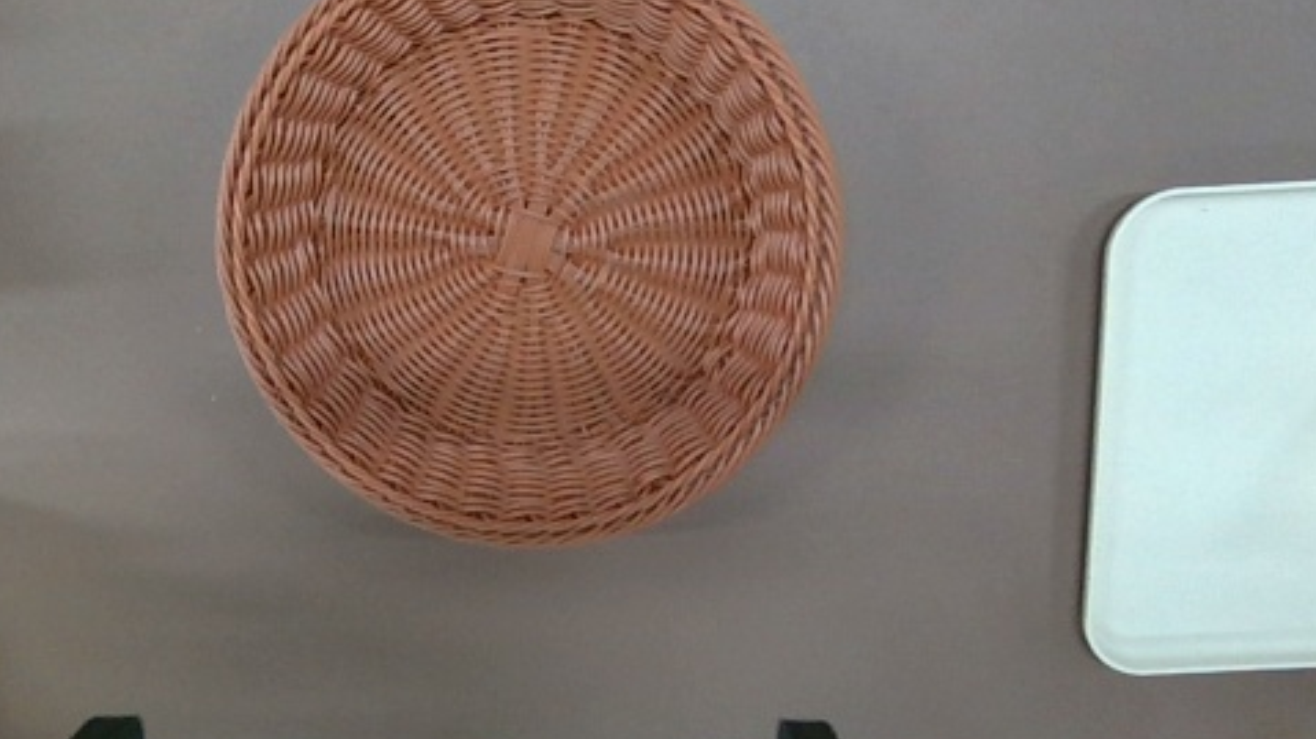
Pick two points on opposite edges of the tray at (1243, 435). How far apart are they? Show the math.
True size ≈ 26.7 cm
Edges: (1250, 185), (1250, 668)
Size in pixels = 668 - 185 = 483 px
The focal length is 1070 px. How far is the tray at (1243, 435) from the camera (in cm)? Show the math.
Depth = focal length · true size / size in pixels = 1070 · 26.7 / 483 = 59.1 cm
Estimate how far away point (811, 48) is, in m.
0.53
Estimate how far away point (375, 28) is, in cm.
49.6
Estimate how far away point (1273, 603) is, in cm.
58.2
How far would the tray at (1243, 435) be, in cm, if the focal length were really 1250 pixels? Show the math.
Depth = focal length · true size / size in pixels = 1250 · 26.7 / 483 = 69.1 cm
